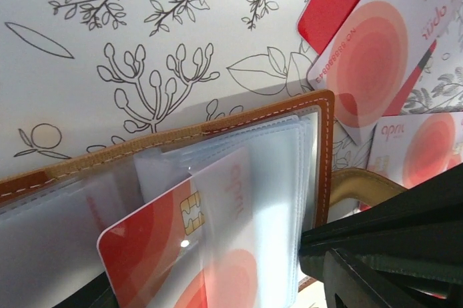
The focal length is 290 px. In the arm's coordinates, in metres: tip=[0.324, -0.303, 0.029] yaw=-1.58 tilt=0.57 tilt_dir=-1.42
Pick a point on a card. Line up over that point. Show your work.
Card: at (369, 59)
Spot straight below the gripper: (229, 250)
Error right in the image: about 0.079 m
Error up in the image: about 0.062 m
Image right, in the arm's axes = (cos(yaw), sin(yaw)) = (cos(-1.58), sin(-1.58)) = (-0.009, -1.000)
Image up, in the arm's axes = (-sin(yaw), cos(yaw)) = (1.000, -0.009)
Move = error right * image right + error up * image up = 0.079 * (-0.009, -1.000) + 0.062 * (1.000, -0.009) = (0.061, -0.080) m
Target = tip + move = (0.324, -0.303) + (0.061, -0.080) = (0.385, -0.383) m
Length of the move = sqrt(0.061^2 + (-0.080)^2) = 0.101 m
Lined up already (within 0.02 m)? 0.101 >= 0.02, so no
